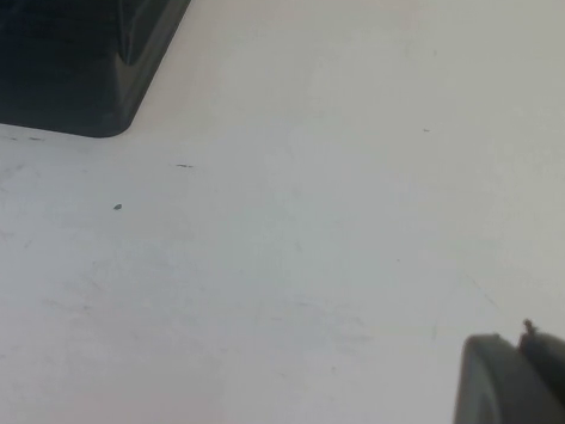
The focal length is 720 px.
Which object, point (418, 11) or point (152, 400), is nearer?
point (152, 400)

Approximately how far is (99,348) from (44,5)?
7.80 inches

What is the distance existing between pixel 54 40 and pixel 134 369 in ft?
0.632

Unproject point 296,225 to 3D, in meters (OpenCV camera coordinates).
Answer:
(0.007, 0.006, 0.340)

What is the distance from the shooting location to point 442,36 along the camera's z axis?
517mm

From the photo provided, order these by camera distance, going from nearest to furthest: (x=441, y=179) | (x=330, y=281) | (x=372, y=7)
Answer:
1. (x=330, y=281)
2. (x=441, y=179)
3. (x=372, y=7)

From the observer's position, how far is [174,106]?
414mm

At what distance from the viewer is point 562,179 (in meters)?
0.391

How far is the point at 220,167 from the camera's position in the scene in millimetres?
372

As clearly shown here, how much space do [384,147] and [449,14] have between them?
19.3 centimetres

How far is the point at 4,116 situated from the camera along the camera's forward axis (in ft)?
1.251

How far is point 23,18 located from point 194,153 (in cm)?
11.3

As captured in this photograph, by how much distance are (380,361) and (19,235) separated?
166 mm

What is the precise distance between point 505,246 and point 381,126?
110 millimetres

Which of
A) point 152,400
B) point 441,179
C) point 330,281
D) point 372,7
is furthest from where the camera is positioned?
point 372,7

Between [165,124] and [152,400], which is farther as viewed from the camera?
[165,124]

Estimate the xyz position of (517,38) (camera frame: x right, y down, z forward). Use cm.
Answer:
(16.2, -12.0, 52.3)

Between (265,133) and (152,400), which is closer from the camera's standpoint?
(152,400)

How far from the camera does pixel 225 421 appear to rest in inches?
9.88

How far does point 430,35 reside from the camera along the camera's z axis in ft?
1.695

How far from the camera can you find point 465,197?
1.214ft

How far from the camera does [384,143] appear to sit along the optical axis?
40.3 centimetres

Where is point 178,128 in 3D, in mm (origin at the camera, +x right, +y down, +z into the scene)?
(-57, -46, 397)
